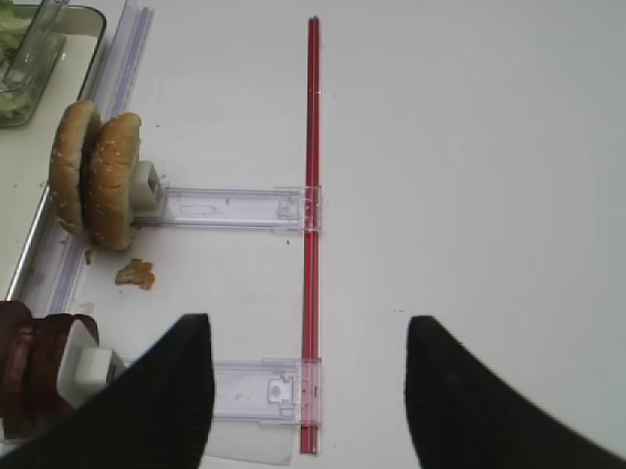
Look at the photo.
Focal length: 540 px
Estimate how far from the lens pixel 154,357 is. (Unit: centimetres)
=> 9.8 centimetres
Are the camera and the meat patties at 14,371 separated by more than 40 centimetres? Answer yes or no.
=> No
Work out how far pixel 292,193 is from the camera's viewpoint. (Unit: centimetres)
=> 41.1 centimetres
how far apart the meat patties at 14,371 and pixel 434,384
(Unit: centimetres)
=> 24.8 centimetres
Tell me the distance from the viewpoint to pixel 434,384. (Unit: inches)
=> 3.8 inches
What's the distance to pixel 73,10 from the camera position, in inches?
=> 19.0 inches
